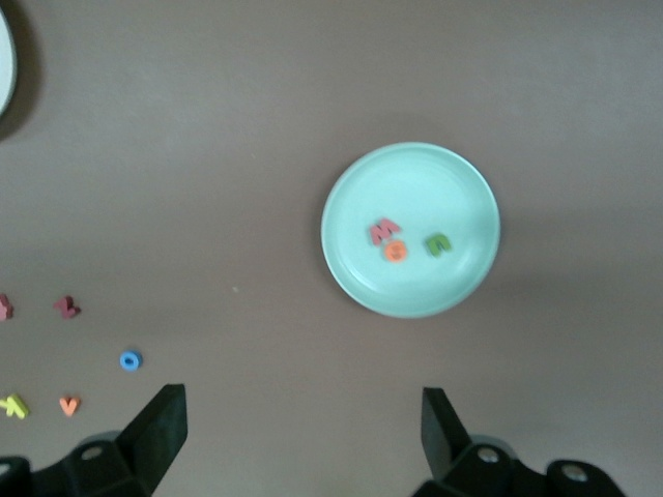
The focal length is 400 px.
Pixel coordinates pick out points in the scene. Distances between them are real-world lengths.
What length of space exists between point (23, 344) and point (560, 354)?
2.278ft

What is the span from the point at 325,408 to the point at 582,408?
13.33 inches

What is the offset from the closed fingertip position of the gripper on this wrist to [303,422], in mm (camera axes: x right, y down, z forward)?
(-31, 174, 375)

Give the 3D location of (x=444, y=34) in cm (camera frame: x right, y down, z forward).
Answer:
(11.7, -22.8, 42.1)

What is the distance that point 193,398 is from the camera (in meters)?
0.53

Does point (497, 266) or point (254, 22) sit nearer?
point (254, 22)

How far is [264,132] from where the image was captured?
0.45m

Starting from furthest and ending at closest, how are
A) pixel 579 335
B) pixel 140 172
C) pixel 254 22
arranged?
pixel 579 335, pixel 140 172, pixel 254 22

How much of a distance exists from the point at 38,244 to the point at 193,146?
0.761 ft

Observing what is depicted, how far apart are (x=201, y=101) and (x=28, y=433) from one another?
1.684ft

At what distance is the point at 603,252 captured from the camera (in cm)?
47.3

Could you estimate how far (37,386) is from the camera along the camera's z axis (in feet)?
1.75

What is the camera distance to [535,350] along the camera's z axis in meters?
0.51

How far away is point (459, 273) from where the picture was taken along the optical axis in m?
0.47

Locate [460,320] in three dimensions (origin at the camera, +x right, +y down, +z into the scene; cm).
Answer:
(15.7, 8.8, 49.8)

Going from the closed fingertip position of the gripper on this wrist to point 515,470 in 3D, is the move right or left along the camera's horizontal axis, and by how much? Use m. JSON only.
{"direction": "right", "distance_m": 0.057}

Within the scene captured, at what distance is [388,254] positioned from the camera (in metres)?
0.47

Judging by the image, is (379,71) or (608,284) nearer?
(379,71)

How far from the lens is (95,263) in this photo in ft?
1.61

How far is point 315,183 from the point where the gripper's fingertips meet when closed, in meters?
0.33

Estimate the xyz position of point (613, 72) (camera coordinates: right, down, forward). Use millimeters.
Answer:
(300, -190, 427)

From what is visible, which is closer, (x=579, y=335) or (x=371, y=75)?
(x=371, y=75)

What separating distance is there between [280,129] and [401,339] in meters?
0.29

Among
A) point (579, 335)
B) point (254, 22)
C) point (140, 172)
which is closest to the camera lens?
point (254, 22)

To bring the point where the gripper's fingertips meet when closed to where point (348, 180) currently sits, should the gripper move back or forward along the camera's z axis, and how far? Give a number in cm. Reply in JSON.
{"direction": "forward", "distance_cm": 27.6}

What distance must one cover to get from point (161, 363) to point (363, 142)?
15.02 inches

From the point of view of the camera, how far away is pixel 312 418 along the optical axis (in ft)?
1.76
